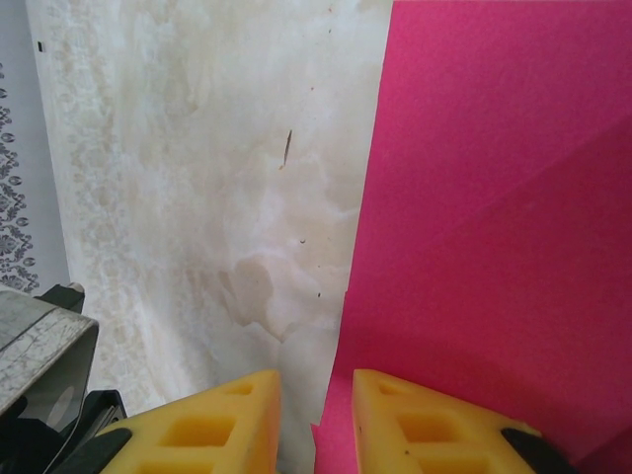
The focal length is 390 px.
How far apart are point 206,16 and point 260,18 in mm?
35

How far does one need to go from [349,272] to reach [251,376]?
0.034 meters

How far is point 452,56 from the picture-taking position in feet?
0.222

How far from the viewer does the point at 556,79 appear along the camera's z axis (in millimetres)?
56

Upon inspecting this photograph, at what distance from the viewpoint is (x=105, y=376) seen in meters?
0.417

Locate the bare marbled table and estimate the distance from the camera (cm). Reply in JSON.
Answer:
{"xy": [197, 197], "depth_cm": 16.1}

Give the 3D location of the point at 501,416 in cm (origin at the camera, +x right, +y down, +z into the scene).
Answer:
(3.2, 3.1, 6.7)

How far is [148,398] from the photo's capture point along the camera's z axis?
0.279 m

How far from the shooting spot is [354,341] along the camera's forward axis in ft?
0.322

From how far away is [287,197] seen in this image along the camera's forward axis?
112 mm

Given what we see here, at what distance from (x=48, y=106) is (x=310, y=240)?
485 mm

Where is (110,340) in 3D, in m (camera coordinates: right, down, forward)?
(-0.194, 0.093, 0.361)

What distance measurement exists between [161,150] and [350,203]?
0.419 ft

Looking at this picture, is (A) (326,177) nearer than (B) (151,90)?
Yes

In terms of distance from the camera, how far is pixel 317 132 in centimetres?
9.9

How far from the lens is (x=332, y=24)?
0.089 m

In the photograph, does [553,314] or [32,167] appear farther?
[32,167]

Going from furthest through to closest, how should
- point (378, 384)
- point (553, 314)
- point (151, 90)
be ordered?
point (151, 90), point (378, 384), point (553, 314)
